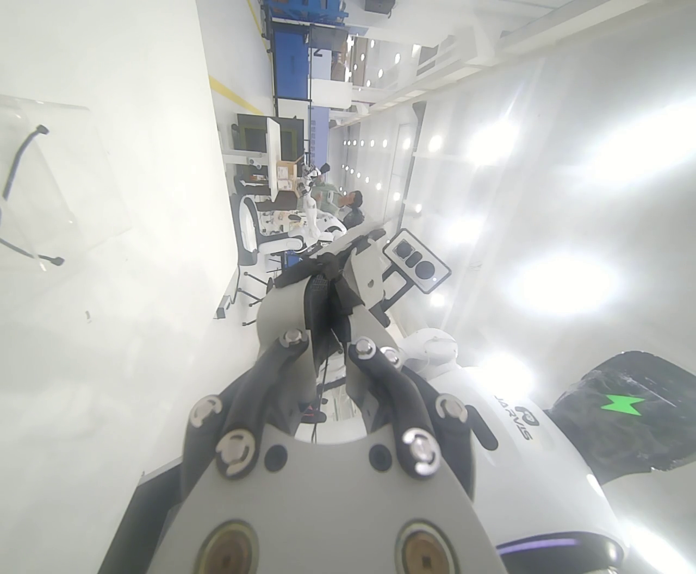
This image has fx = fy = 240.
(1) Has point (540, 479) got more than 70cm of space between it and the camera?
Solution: no
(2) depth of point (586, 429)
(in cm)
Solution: 44cm
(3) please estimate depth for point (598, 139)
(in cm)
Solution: 293cm
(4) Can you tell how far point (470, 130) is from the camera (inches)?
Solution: 179in
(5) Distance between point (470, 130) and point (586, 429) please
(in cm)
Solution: 557cm
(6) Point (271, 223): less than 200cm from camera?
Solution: no
